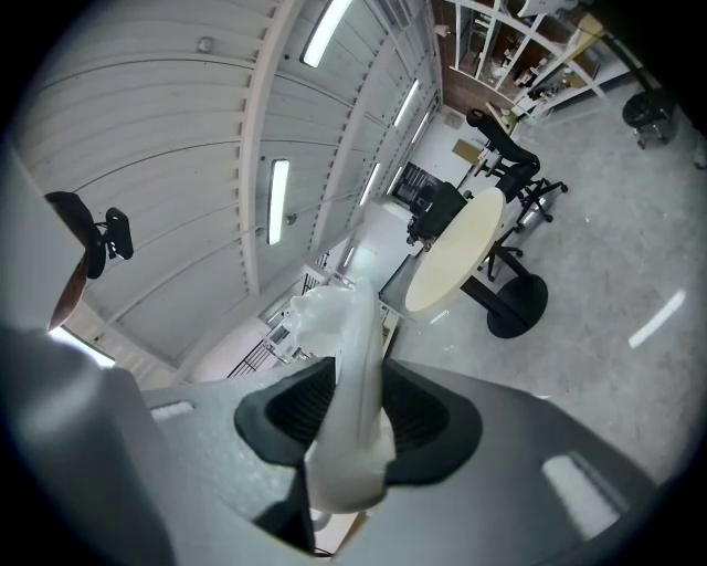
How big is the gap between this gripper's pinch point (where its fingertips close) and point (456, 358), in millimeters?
1423

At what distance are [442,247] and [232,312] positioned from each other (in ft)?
9.68

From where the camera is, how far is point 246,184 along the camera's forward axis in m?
1.25

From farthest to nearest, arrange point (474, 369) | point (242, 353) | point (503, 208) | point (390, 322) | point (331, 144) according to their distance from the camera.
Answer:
1. point (242, 353)
2. point (390, 322)
3. point (331, 144)
4. point (474, 369)
5. point (503, 208)

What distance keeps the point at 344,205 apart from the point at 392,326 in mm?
2950

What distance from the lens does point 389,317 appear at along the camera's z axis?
288.7 centimetres

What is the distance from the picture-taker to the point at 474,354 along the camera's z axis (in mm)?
1002

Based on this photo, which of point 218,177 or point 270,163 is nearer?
point 218,177

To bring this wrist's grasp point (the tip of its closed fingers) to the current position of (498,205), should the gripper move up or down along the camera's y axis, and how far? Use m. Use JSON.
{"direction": "up", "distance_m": 0.345}

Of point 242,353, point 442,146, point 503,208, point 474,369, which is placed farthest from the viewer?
point 242,353

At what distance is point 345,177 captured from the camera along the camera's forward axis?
3.07 metres

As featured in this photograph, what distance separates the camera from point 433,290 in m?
0.76

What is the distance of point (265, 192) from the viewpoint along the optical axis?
1.69m

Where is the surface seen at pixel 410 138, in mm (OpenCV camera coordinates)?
(1502, -4159, 4067)

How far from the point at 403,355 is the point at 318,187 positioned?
2861 millimetres

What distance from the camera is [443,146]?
434.4 centimetres

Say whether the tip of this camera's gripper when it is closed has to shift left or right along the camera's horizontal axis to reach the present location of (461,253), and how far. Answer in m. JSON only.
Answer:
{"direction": "right", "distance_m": 0.467}

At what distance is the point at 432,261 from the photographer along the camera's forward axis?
43.01 inches

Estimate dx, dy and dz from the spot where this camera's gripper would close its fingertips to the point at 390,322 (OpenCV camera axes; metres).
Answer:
(0.533, 0.720, 2.713)

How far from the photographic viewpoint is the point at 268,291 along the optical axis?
2.73 m

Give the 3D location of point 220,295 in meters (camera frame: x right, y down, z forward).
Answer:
(-1.925, 0.250, 1.914)

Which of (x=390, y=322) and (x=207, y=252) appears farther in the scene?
(x=390, y=322)

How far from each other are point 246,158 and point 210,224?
72.6 cm

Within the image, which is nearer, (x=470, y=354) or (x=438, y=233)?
(x=470, y=354)

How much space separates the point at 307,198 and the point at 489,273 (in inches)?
103.85

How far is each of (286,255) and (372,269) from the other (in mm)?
3011

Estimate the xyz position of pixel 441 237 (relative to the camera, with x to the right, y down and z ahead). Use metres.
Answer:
(0.647, -0.323, 1.242)
